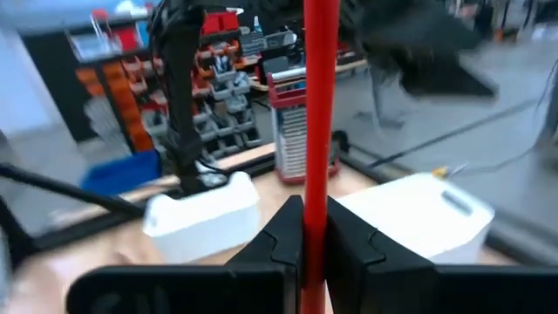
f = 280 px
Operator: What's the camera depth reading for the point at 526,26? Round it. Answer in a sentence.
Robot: Looking through the camera, the point at 526,26 is about 12 ft away.
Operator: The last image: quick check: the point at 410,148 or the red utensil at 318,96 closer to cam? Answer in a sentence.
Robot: The point at 410,148 and the red utensil at 318,96 differ in depth, and the closer of them is the red utensil at 318,96.
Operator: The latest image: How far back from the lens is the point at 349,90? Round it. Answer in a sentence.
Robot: The point at 349,90 appears at a camera distance of 15 ft.
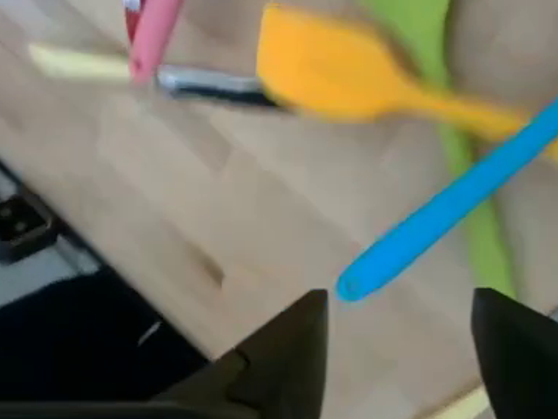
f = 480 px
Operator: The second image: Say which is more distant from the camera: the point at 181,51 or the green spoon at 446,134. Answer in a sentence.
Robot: Given the point at 181,51 and the green spoon at 446,134, the farther one from the lens is the point at 181,51.
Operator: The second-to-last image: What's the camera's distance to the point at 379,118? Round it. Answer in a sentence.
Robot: Relative to the camera, the point at 379,118 sits at a depth of 11 ft.
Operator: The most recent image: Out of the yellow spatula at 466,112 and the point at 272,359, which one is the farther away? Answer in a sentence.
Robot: Seen from the camera, of the yellow spatula at 466,112 and the point at 272,359 the further one is the yellow spatula at 466,112.
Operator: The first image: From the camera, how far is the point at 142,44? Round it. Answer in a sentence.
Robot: The depth of the point at 142,44 is 6 ft.
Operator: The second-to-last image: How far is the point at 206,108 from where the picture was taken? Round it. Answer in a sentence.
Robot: The point at 206,108 has a depth from the camera of 7 ft.
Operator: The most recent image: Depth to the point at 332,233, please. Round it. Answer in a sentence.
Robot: From where the picture was taken, the point at 332,233 is about 1 ft away.
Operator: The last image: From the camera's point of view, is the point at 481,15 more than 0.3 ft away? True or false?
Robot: true
